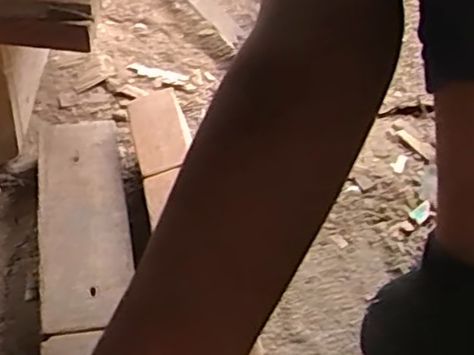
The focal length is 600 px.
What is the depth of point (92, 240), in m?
0.375
